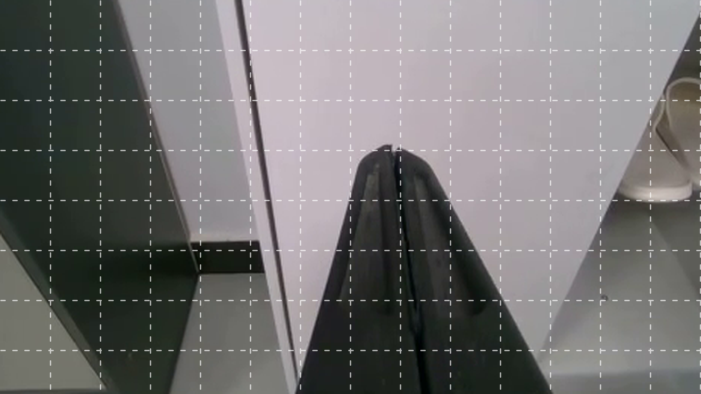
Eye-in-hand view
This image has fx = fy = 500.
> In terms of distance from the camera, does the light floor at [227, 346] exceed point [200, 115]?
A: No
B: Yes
B: Yes
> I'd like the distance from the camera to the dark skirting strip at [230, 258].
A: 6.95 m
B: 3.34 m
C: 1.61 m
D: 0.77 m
D: 0.77 m
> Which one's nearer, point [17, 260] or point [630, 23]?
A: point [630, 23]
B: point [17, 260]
A: point [630, 23]
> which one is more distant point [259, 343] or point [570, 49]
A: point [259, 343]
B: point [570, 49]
A: point [259, 343]
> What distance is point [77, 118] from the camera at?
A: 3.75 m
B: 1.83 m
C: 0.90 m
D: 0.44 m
D: 0.44 m
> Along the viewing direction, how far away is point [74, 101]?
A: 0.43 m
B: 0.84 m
A: 0.43 m
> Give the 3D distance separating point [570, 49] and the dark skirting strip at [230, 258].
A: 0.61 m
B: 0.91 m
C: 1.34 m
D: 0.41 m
A: 0.61 m
